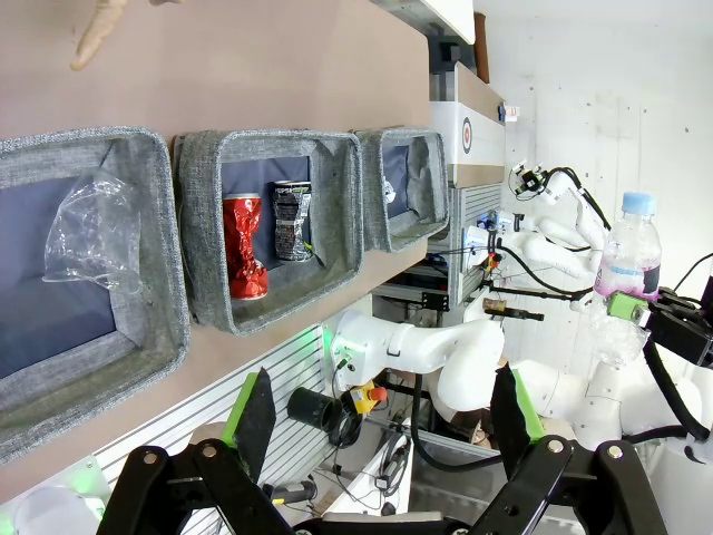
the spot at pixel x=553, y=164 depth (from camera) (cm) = 323.0
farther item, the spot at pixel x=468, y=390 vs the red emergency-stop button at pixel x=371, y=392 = red emergency-stop button at pixel x=371, y=392
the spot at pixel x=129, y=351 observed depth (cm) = 37.1
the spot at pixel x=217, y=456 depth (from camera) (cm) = 9.4
